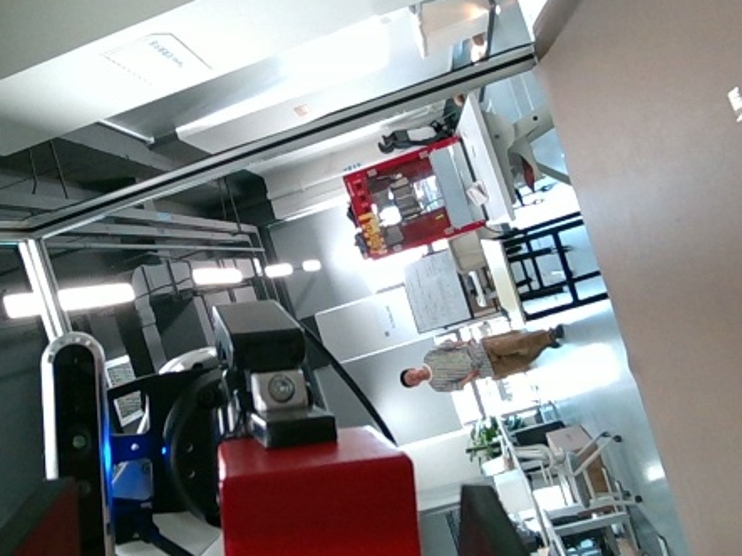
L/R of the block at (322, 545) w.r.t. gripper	Right.
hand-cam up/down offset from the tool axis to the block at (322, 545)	Down by 1 inch.
